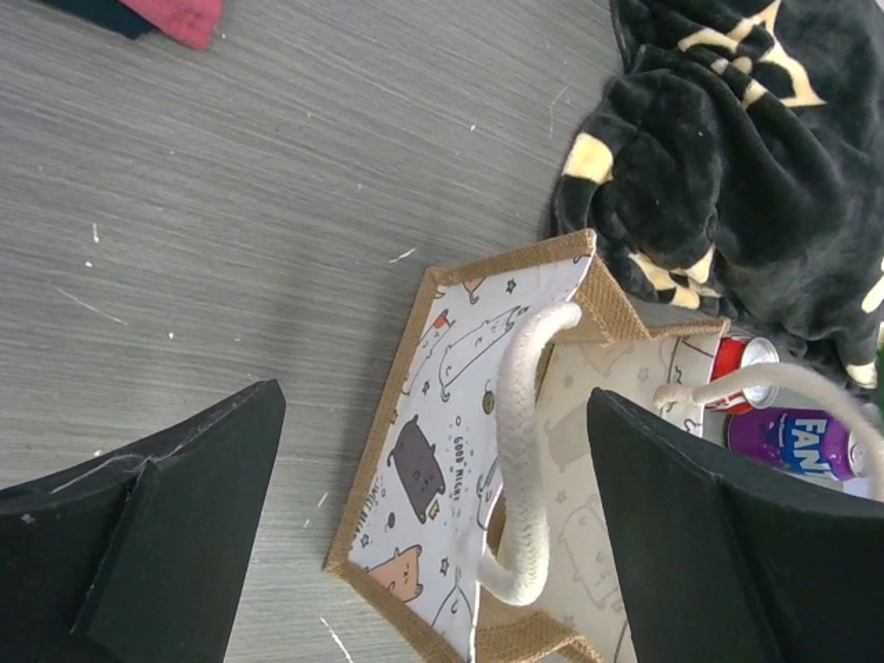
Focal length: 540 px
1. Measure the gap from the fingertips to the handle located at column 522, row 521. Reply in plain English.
The handle located at column 522, row 521 sits 0.041 m from the gripper's fingertips.
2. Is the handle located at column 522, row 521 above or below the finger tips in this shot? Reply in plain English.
The handle located at column 522, row 521 appears below the finger tips in the shot.
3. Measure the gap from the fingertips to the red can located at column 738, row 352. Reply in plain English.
The red can located at column 738, row 352 sits 0.333 m from the gripper's fingertips.
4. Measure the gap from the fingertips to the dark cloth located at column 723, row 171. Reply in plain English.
The dark cloth located at column 723, row 171 sits 0.419 m from the gripper's fingertips.
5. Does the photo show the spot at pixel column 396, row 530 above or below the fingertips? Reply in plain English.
The spot at pixel column 396, row 530 appears below the fingertips in the photo.
